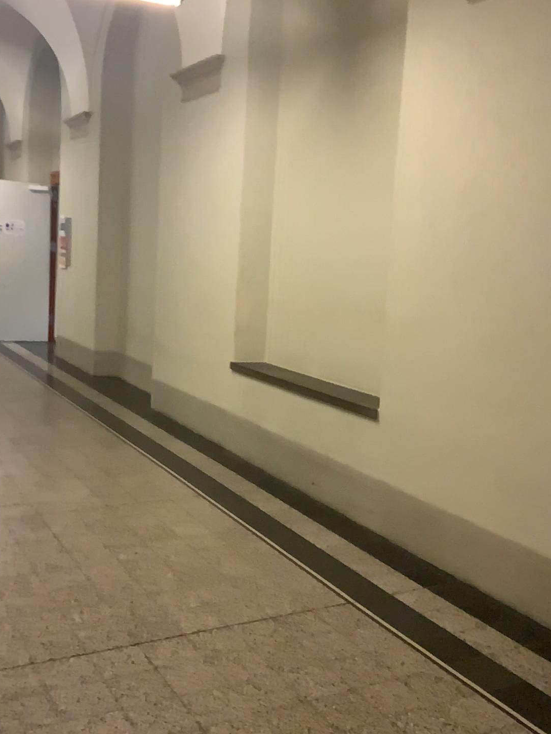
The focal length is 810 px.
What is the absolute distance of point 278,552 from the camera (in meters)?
4.24

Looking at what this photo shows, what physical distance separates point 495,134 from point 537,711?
2443 millimetres

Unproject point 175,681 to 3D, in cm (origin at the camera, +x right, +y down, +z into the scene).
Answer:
(-36, 111, 294)

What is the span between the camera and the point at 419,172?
14.0 ft

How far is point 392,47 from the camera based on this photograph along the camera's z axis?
4255 millimetres

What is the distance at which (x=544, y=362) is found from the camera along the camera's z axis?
142 inches

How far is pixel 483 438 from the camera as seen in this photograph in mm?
3950

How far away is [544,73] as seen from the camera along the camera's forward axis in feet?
11.5

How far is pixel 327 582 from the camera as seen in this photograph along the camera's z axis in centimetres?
391

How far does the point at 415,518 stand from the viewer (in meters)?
4.47

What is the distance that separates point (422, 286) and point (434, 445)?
84 cm

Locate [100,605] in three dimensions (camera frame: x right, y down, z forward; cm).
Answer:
(-75, 101, 348)

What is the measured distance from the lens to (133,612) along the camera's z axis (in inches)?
135

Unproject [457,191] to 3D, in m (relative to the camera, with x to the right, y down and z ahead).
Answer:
(0.90, -0.87, 4.04)

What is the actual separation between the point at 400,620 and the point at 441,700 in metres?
0.61

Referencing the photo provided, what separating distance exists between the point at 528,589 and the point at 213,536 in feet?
5.26
